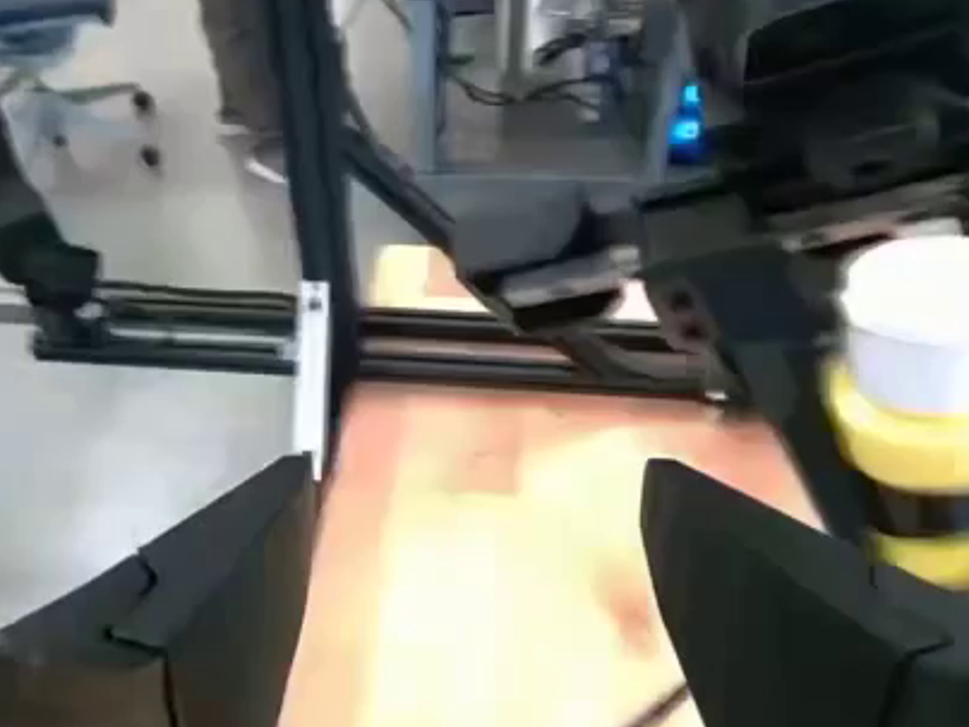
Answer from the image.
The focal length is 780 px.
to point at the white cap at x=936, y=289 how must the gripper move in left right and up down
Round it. Right 8 centimetres / up 2 centimetres.
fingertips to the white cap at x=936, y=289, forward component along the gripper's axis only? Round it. About 4 centimetres.
